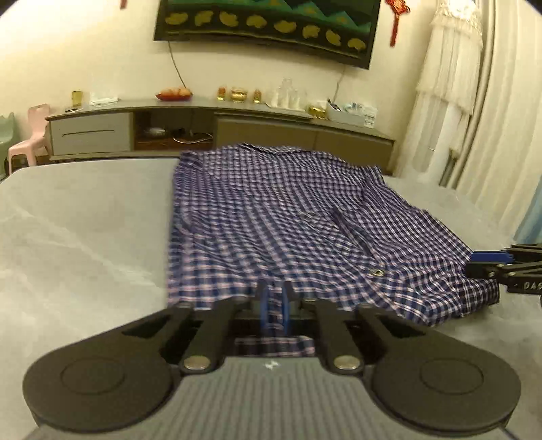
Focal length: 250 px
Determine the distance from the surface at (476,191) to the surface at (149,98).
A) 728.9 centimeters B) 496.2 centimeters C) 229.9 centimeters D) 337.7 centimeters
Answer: C) 229.9 centimeters
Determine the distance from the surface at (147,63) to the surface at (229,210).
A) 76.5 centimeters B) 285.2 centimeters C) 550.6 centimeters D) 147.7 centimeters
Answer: D) 147.7 centimeters
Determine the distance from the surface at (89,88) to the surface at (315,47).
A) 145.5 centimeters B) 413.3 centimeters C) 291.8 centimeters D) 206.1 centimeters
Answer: A) 145.5 centimeters
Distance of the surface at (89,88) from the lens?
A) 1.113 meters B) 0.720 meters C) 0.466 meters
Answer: A) 1.113 meters
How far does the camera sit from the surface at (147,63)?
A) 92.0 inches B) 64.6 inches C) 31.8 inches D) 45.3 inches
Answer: D) 45.3 inches
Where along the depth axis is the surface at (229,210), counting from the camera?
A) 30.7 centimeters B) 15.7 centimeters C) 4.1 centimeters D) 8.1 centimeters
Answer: A) 30.7 centimeters
